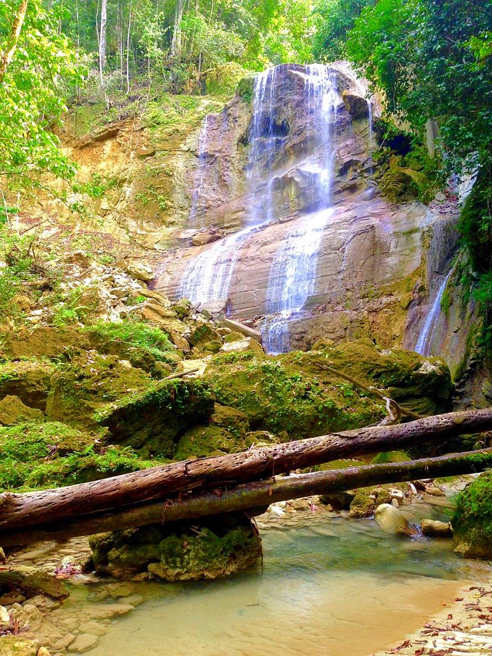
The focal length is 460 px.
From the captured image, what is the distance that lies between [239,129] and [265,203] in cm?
557

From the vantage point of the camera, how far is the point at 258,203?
22.7 m

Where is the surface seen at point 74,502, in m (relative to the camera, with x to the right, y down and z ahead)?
(-1.23, 1.25, 3.32)

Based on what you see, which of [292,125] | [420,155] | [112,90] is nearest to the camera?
[420,155]

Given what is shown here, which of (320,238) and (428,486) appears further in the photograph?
(320,238)

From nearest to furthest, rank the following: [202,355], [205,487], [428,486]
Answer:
[205,487] → [428,486] → [202,355]

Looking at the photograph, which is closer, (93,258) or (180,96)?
(93,258)

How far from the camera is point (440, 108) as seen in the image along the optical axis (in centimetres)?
944

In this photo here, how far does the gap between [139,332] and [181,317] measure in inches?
144

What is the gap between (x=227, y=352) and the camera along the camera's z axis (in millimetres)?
10070

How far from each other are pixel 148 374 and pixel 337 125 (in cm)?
1844

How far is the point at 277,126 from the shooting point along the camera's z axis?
24.1 metres

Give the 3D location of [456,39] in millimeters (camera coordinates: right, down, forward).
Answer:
(4127, -5680, 9102)

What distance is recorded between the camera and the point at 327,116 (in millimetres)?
22562

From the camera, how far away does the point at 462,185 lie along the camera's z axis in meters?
13.9

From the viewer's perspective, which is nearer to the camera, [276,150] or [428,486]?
[428,486]

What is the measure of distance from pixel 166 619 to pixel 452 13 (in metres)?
10.8

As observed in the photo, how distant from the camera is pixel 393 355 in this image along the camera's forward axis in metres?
8.62

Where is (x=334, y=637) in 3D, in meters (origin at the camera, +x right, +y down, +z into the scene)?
(0.53, 1.85, 2.76)

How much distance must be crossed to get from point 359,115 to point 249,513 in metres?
21.1

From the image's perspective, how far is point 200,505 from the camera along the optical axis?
360 cm

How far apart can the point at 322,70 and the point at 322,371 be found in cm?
2116

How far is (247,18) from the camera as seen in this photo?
31.4m
